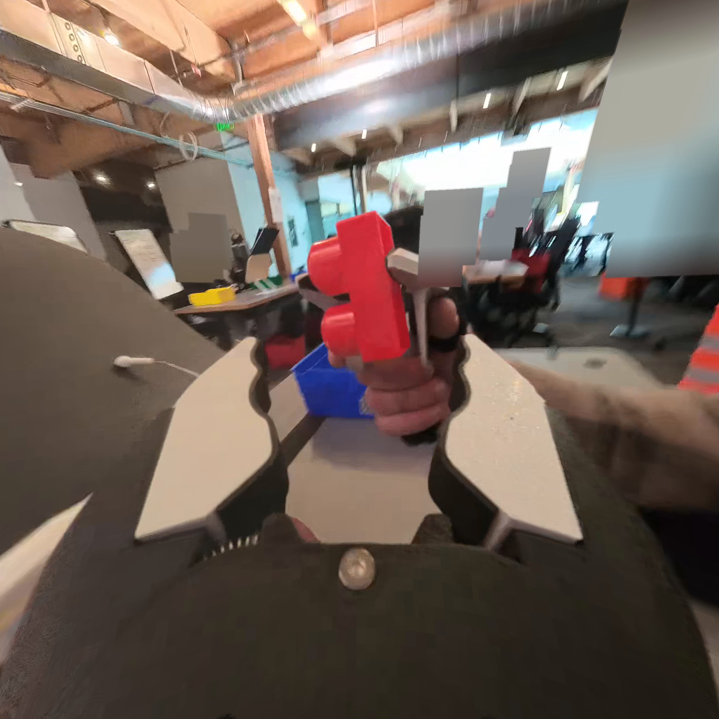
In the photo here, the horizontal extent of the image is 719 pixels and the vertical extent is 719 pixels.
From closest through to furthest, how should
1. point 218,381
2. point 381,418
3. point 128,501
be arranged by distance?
point 128,501 → point 218,381 → point 381,418

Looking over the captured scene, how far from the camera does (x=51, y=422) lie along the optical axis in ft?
0.66

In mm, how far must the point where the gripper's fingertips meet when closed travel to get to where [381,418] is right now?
108

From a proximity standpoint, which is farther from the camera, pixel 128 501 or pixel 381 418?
pixel 381 418

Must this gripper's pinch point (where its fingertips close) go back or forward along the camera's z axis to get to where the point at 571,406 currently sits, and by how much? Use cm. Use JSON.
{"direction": "forward", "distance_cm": 13.0}

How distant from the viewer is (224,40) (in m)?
3.50

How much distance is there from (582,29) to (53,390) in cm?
489.0

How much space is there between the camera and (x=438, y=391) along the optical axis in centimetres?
21.8

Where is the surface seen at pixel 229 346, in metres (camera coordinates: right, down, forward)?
(-1.095, -0.106, 2.539)

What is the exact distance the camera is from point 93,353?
25.8 cm

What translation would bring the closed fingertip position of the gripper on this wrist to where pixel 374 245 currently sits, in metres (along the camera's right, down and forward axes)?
(0.006, -0.038, -0.015)

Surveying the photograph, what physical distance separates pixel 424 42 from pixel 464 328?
13.409ft

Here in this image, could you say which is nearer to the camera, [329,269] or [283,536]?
[283,536]

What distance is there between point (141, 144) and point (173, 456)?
6.45 meters

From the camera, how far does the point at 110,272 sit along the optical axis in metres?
0.34

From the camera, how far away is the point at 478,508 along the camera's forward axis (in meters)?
0.06

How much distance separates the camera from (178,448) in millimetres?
74

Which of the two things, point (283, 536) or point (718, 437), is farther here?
point (718, 437)

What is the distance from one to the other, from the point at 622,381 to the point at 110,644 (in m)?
0.73

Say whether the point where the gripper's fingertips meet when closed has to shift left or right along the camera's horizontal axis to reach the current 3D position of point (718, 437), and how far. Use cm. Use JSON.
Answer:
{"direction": "right", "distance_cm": 30.8}

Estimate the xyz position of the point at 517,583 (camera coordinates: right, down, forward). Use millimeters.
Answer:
(25, 35, 47)

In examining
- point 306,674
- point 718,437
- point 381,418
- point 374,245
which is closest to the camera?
point 306,674

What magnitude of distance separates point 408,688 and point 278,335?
3210mm

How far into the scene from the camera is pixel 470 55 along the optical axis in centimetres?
328.0

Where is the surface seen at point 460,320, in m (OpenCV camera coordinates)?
(0.065, -0.025, 0.195)

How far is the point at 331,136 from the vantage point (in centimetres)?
399.8

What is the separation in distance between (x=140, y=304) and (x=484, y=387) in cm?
37.9
